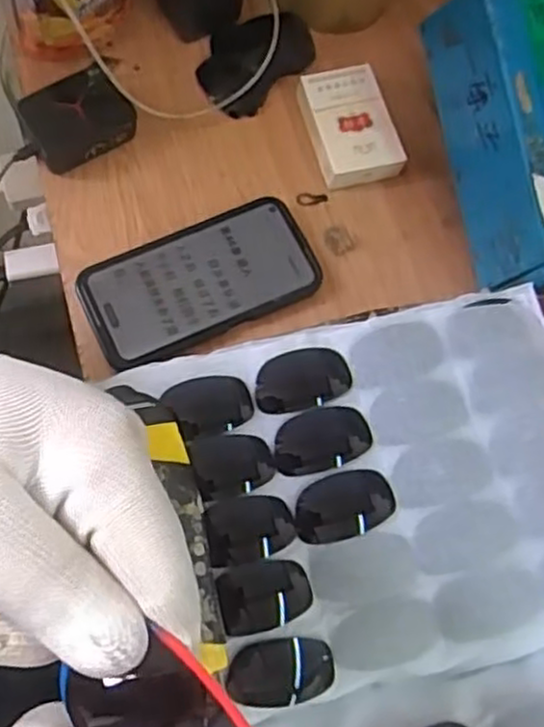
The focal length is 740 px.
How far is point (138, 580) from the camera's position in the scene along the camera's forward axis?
189 mm

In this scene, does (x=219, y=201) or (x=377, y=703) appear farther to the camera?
(x=219, y=201)

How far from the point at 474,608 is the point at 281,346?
170 mm

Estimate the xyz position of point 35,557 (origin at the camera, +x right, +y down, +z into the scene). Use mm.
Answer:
(-59, 48, 174)

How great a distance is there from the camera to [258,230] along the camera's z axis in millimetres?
542

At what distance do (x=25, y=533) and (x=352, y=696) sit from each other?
0.28 m

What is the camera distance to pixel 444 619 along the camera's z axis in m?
0.41

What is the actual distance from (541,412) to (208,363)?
0.610 ft

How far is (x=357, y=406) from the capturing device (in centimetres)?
42.7

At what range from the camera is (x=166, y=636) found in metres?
0.19

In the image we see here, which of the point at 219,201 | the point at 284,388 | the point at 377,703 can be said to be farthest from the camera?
the point at 219,201

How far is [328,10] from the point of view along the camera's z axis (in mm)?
611

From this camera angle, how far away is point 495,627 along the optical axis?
408 millimetres

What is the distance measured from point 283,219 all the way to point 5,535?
409 millimetres

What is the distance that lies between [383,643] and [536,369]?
0.17 meters

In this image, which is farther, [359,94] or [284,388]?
[359,94]

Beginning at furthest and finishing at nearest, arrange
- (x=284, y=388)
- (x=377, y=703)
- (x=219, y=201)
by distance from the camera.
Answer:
1. (x=219, y=201)
2. (x=284, y=388)
3. (x=377, y=703)

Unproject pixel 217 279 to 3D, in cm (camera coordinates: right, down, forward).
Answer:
(-4.3, -6.0, 52.5)

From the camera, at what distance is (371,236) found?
0.57 meters

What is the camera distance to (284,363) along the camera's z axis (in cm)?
45.0

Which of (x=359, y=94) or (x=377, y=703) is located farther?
(x=359, y=94)

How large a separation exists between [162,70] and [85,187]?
0.405ft

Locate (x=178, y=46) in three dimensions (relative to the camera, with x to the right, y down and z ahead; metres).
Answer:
(-0.080, -0.256, 0.591)
